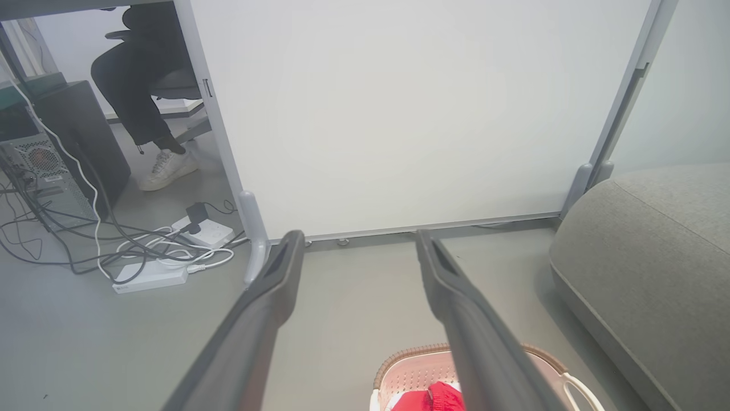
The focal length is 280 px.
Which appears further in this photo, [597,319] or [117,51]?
[117,51]

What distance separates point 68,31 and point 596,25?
3.428m

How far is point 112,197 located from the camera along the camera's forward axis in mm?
1154

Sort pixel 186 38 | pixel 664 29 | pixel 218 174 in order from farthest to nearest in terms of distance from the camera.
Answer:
1. pixel 218 174
2. pixel 664 29
3. pixel 186 38

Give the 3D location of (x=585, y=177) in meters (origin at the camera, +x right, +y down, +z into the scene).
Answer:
(0.653, -0.121, 0.811)

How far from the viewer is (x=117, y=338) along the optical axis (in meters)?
0.642

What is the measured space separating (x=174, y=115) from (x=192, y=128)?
873 millimetres

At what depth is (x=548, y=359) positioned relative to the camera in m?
0.422

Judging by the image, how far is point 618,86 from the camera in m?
0.669

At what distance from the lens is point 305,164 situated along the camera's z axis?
0.684 meters

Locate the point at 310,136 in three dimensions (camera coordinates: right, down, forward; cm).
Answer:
(-12.9, -19.0, 64.5)

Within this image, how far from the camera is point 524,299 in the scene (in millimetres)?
706

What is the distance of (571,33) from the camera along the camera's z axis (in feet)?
1.924

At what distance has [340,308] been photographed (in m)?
0.701

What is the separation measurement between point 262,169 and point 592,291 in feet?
2.476

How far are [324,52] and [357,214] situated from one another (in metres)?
0.403

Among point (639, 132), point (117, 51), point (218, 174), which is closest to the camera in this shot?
point (639, 132)

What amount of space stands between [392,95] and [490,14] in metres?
0.247

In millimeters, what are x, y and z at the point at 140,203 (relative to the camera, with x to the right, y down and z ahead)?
(-985, -63, 1178)

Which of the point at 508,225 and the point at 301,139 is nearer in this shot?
the point at 301,139

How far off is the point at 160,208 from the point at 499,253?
1.312 m

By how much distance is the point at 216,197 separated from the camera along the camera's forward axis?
3.941ft

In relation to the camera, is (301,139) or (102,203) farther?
(102,203)
